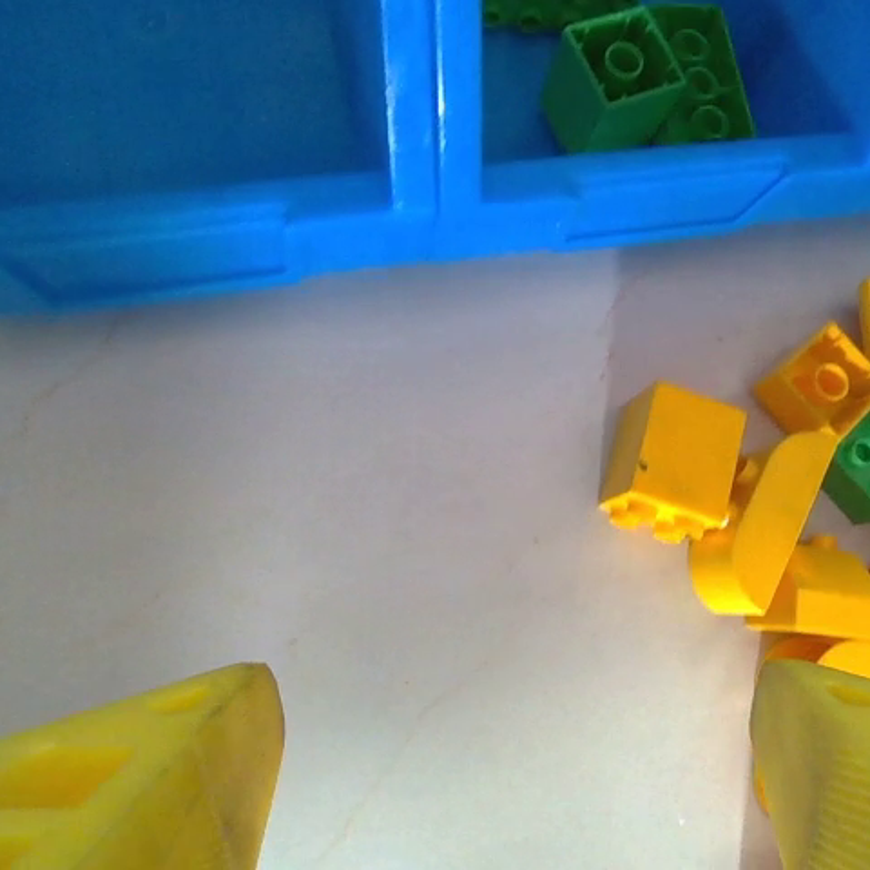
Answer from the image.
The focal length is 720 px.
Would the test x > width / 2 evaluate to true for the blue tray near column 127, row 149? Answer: no
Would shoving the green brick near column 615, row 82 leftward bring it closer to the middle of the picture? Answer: yes
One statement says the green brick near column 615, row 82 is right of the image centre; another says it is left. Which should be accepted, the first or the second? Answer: the first
